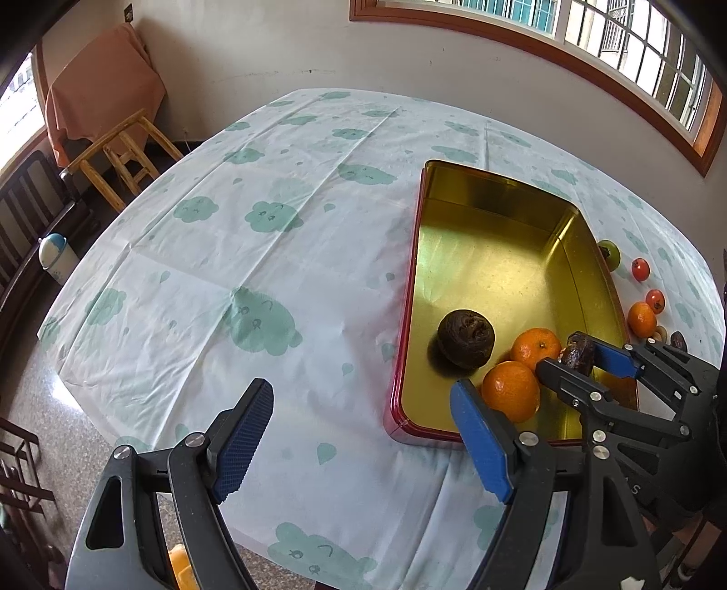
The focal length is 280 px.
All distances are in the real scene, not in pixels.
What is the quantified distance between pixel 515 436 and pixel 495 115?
3.607 ft

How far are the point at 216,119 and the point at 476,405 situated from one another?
1.88 metres

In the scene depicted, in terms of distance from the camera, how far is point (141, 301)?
0.20 m

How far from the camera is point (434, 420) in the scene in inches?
6.24

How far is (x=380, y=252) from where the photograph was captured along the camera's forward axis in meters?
0.23

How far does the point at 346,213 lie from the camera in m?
0.26

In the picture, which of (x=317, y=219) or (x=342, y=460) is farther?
(x=317, y=219)

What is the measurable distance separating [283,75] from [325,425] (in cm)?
141.6

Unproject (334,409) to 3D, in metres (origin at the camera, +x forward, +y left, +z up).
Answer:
(0.162, 0.016, -0.061)

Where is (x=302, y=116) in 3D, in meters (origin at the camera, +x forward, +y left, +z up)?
(0.410, 0.106, 0.344)

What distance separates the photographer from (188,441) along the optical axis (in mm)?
67

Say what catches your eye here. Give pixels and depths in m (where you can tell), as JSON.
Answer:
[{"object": "wooden stool", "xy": [122, 154]}, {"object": "dark brown fruit", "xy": [465, 338], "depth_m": 0.161}]

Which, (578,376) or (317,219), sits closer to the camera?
(578,376)

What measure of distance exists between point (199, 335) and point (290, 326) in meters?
0.07

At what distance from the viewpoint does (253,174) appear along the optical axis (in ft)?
0.98

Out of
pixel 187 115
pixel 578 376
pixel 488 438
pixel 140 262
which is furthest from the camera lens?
pixel 187 115

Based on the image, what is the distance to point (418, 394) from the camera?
168 mm

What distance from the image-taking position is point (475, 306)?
0.670 ft
